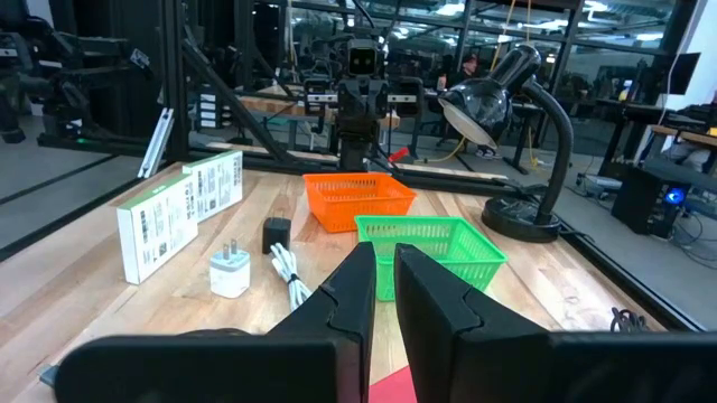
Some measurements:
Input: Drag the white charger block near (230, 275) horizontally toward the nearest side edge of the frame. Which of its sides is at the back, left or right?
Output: right
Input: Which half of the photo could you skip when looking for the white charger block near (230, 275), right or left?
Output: right
